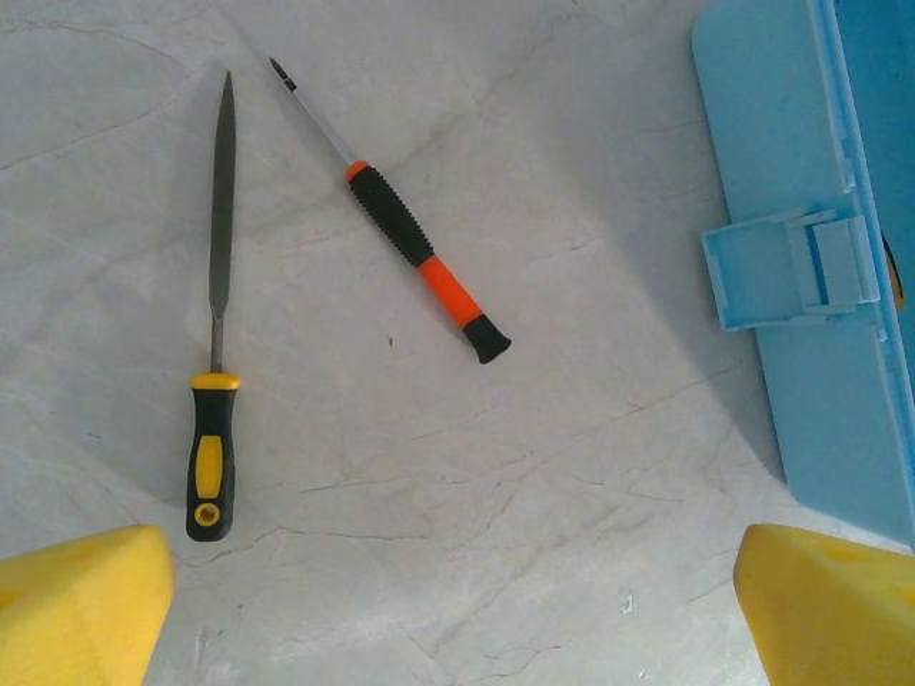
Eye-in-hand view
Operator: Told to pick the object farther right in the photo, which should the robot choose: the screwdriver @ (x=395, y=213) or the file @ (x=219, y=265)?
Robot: The screwdriver.
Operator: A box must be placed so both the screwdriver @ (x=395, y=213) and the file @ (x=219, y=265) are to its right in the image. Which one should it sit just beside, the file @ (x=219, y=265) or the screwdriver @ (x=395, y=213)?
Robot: The file.
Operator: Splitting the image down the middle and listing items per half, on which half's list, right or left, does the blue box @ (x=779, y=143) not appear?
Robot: Left.
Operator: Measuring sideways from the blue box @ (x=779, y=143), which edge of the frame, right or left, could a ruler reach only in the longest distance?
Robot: Left.
